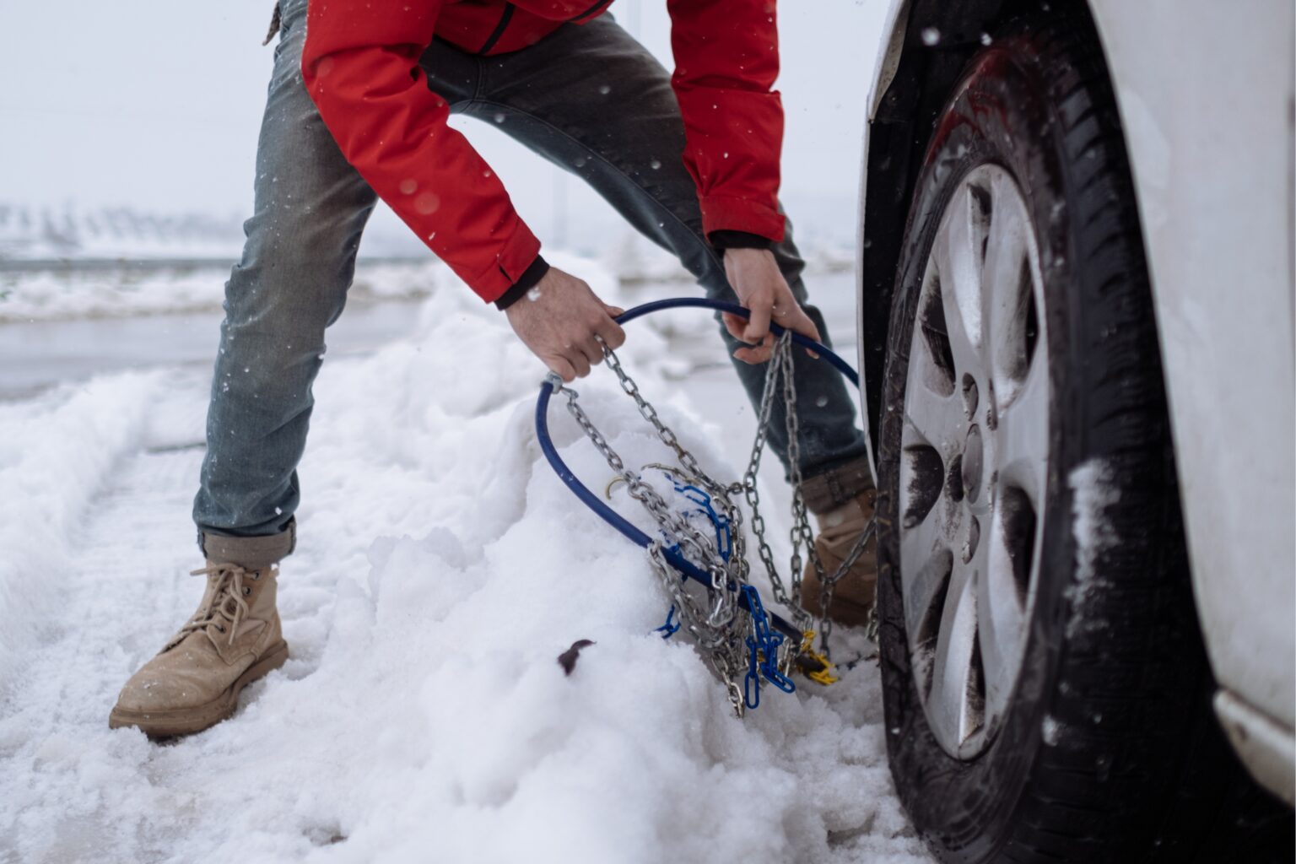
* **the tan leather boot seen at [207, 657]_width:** 0.3 feet
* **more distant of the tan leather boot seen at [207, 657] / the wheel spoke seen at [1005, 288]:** The tan leather boot
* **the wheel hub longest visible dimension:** 1.6 feet
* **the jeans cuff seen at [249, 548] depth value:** 5.1 feet
